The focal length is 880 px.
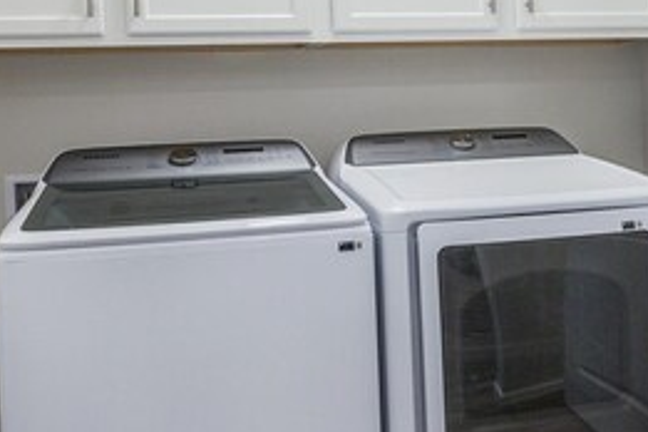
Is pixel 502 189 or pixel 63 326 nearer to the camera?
pixel 63 326

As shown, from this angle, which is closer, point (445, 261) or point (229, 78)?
point (445, 261)

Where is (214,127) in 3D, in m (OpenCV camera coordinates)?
(-0.31, -0.25, 2.57)

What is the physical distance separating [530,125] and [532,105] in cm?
6

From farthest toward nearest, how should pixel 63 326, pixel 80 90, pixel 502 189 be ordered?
pixel 80 90 > pixel 502 189 > pixel 63 326

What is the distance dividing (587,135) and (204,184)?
51.5 inches

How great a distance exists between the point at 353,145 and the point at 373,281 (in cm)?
63

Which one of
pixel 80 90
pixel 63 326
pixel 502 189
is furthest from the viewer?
pixel 80 90

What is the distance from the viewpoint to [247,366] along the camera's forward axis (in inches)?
68.7

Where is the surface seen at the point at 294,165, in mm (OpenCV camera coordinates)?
(-73, -128, 2270)

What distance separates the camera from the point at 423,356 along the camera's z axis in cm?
184

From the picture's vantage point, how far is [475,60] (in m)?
2.71

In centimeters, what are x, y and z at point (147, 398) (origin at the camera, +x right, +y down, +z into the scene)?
(-34, 35, 170)

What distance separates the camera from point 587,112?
280 centimetres

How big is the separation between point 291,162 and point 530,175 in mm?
607

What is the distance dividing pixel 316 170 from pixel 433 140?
0.39m

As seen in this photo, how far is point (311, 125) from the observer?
103 inches

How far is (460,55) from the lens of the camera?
8.85 feet

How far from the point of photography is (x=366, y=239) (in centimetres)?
183

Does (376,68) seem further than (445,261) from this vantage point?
Yes

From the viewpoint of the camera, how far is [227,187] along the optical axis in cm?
212

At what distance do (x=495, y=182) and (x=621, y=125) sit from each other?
980 millimetres

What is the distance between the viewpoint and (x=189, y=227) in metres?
1.74
